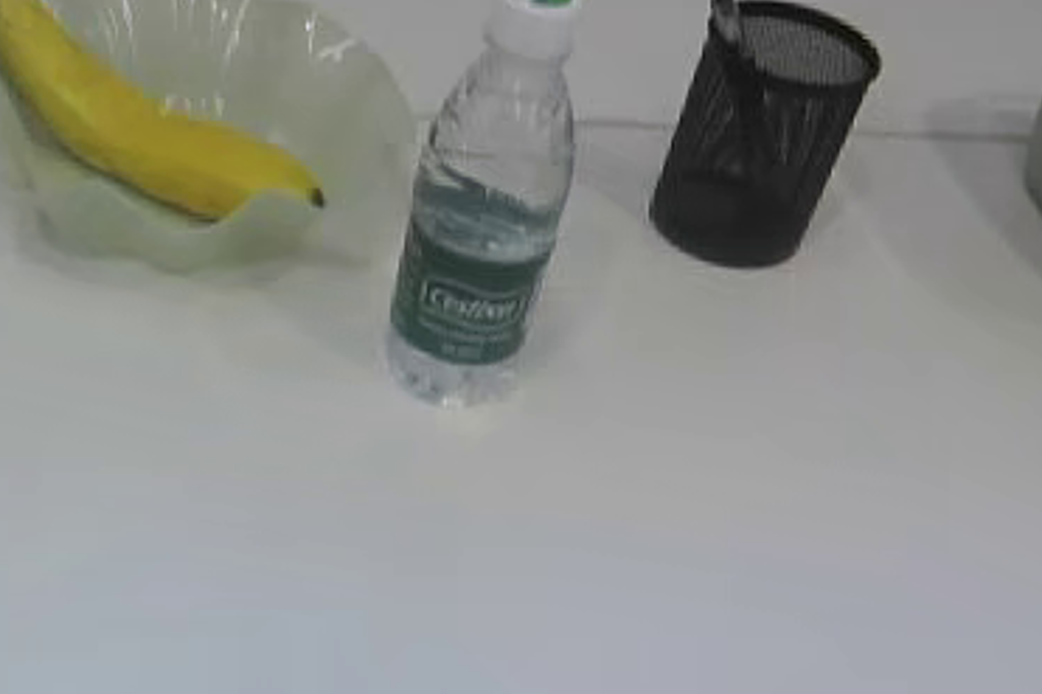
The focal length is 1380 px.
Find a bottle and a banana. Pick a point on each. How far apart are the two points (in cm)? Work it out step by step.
Bottle: at (495, 169), depth: about 51.5 cm
Banana: at (203, 169), depth: about 62.7 cm
Difference in the image plane: about 12.6 cm
Depth difference = 62.7 - 51.5 = 11.2 cm
Distance = sqrt(difference in the image plane^2 + depth difference^2) = sqrt(12.6^2 + 11.2^2) = 16.9 cm
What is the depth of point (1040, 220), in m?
0.76
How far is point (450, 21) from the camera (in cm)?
83.1
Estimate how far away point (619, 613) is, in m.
0.52
